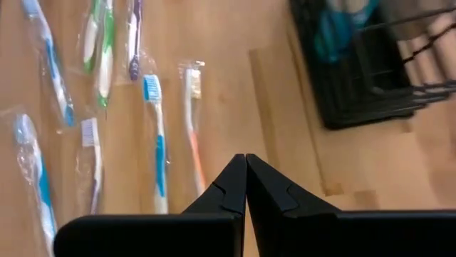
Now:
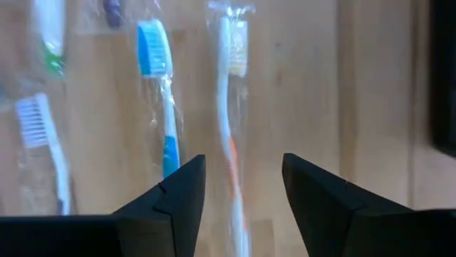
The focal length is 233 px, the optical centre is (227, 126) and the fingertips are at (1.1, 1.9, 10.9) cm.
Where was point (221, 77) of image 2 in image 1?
[187, 100]
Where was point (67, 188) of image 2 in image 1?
[100, 171]
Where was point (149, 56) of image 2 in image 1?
[148, 90]
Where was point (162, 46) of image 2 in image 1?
[156, 86]
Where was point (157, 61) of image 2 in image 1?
[153, 93]
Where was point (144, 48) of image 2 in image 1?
[146, 87]
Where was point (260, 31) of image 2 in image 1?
[208, 75]
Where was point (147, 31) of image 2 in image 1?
[148, 79]
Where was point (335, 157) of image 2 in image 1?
[261, 141]
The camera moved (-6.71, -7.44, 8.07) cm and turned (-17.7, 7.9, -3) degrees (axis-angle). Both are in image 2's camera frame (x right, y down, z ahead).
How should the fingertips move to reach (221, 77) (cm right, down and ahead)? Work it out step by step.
Match in image 1: (187, 100)
Lens distortion: small
Without the rotation = (187, 100) rotated by (17.7, -7.9, 3) degrees = (151, 16)
Disparity in x = 151 − 221 = -70 px
Pixels from centre = 151 − 227 = -76 px
Depth = (focal length × move right − pixels from centre × move ahead) / disparity = (233 × (-6.71) − (-76) × 8.07) / (-70) = (-1563.43 − (-613.32)) / (-70) = -950.11 / (-70) = 13.6 cm
Right of the camera = (x − centre x) × depth / focal length = (221 − 227) × 13.6 / 233 = -0.4 cm
Down from the camera = (y − centre y) × depth / focal length = (77 − 126) × 13.6 / 233 = -2.9 cm
From the fingertips = (right, down, depth) − fingertips = (-0.4, -2.9, 13.6) − (1.1, 1.9, 10.9) = (-1.5, -4.8, 2.7) cm
Would the fingertips close on that exact spot? no
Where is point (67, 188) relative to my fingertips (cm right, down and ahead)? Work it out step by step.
Match in image 1: (100, 171)
Lens distortion: small
Without the rotation = (100, 171) rotated by (17.7, -7.9, 3) degrees = (55, 91)
Disparity in y = 91 − 188 = -97 px
Pixels from centre = 91 − 126 = -35 px
Depth = (focal length × move down − pixels from centre × move ahead) / disparity = (233 × (-7.44) − (-35) × 8.07) / (-97) = (-1733.52 − (-282.45)) / (-97) = -1451.07 / (-97) = 15.0 cm
Right of the camera = (x − centre x) × depth / focal length = (67 − 227) × 15.0 / 233 = -10.3 cm
Down from the camera = (y − centre y) × depth / focal length = (188 − 126) × 15.0 / 233 = 4.0 cm
From the fingertips = (right, down, depth) − fingertips = (-10.3, 4.0, 15.0) − (1.1, 1.9, 10.9) = (-11.4, 2.1, 4.1) cm
Would the fingertips close on that exact spot? no
